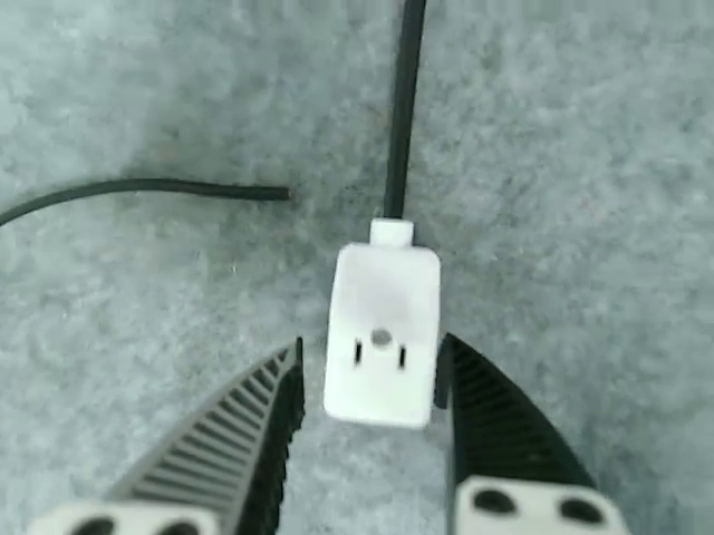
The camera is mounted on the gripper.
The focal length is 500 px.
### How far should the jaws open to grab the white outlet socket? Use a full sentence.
For the white outlet socket, the width is 2.9 centimeters.

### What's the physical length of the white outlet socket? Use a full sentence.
The longest side of the white outlet socket is approximately 5.6 centimeters.

